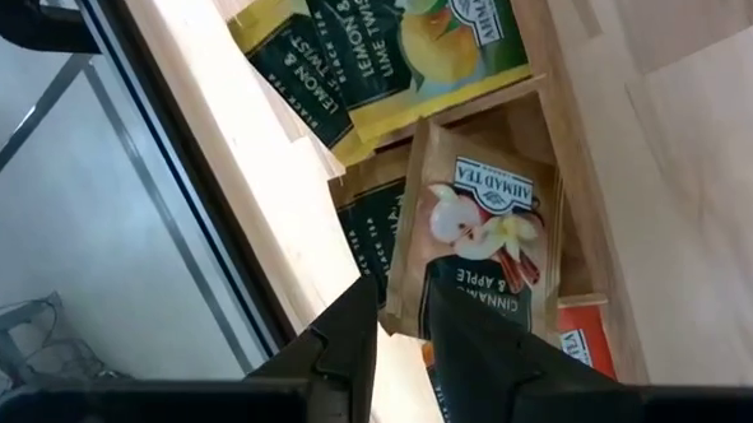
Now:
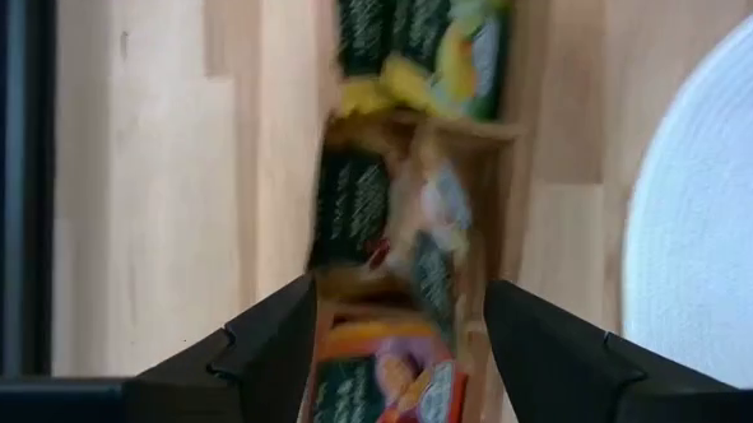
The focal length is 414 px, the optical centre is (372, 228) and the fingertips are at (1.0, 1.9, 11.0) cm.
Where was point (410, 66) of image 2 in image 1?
[382, 102]
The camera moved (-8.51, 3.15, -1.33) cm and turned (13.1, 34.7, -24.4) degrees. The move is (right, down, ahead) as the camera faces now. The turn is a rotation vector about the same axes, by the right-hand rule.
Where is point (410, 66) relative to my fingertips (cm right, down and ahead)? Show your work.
Match in image 1: (382, 102)
Lens distortion: small
Corrected for the turn = (382, 102) rotated by (-13.1, -34.7, 24.4) degrees = (155, 148)
Shift in x = 155 - 410 = -255 px
Pixels from centre = 155 - 372 = -217 px
Depth = (focal length * move right - pixels from centre * move ahead) / shift = (414 * (-8.51) - (-217) * (-1.33)) / (-255) = (-3523.14 - 288.61) / (-255) = -3811.75 / (-255) = 14.9 cm
Right of the camera = (x - centre x) * depth / focal length = (410 - 372) * 14.9 / 414 = 1.4 cm
Down from the camera = (y - centre y) * depth / focal length = (66 - 228) * 14.9 / 414 = -5.8 cm
From the fingertips = (right, down, depth) - fingertips = (1.4, -5.8, 14.9) - (1.0, 1.9, 11.0) = (0.4, -7.7, 3.9) cm
Would closing now pinch that exact spot? no
